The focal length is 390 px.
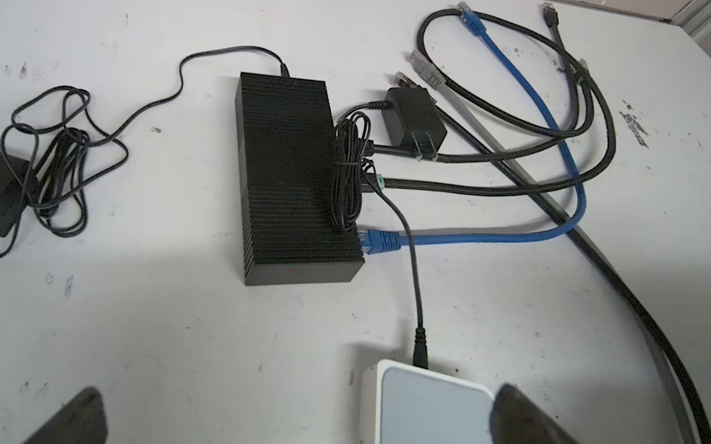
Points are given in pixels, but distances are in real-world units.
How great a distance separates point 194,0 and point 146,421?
312mm

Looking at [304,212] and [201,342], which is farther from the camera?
[304,212]

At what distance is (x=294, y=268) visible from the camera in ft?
0.729

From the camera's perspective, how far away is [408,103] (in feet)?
1.043

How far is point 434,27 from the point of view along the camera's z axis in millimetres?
442

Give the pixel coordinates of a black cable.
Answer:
(653, 325)

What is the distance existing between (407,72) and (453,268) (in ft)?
0.621

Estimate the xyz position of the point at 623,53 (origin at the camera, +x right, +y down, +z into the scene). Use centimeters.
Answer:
(35.4, -21.4, 57.3)

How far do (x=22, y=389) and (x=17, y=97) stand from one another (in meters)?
0.171

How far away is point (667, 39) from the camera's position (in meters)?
0.650

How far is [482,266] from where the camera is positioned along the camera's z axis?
305 millimetres

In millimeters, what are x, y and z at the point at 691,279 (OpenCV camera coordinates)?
(275, 42, 385)

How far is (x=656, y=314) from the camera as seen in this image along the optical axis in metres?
0.349

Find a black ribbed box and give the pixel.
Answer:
(284, 174)

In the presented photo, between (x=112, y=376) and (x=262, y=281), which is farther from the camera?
(x=262, y=281)

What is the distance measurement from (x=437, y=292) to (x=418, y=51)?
9.28 inches

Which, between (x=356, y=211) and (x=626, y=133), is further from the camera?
(x=626, y=133)

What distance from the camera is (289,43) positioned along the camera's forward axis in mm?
343

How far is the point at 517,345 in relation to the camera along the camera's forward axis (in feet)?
0.935
